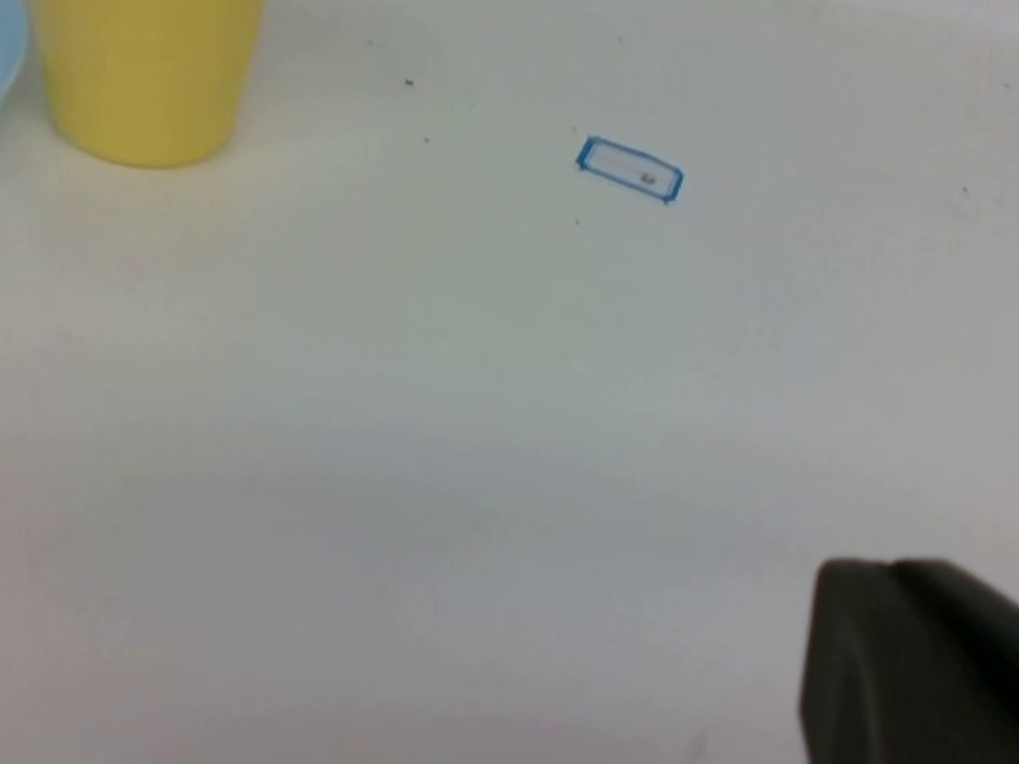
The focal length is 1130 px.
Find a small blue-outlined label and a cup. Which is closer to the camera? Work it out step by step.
Small blue-outlined label: at (628, 172), depth ≈ 38.8 cm
Cup: at (151, 10), depth ≈ 29.5 cm
Depths: 29.5 < 38.8
Closer: cup
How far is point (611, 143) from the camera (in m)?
0.398
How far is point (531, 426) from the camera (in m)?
0.298
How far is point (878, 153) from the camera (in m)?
0.434
